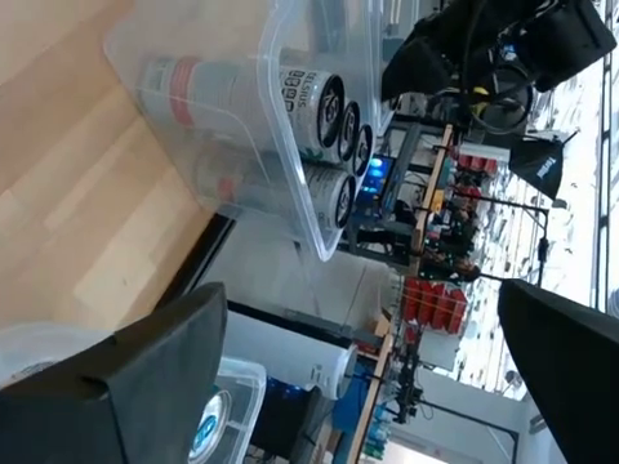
Operator: Along the gripper's forward direction, how far do the fingertips have left to the can seen at (330, 182)? [centimeters]
Robot: 27 cm
